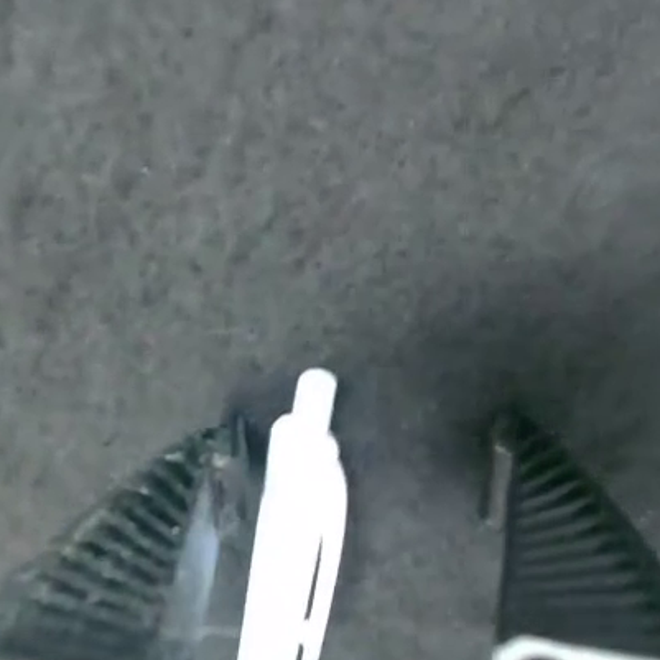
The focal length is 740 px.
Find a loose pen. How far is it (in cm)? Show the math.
Pixel: (302, 530)
Edge pixels: (252, 553), (338, 566)
Span in pixels = sqrt((338 - 252)**2 + (566 - 553)**2) = 87 px
True span ~ 1.5 cm
Depth = focal length * true span / span in pixels = 740 * 1.5 / 87 = 12.8 cm
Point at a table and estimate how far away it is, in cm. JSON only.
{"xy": [28, 152], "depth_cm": 10.1}
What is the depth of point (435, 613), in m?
0.133
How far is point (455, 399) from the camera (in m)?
0.113
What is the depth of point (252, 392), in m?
0.115
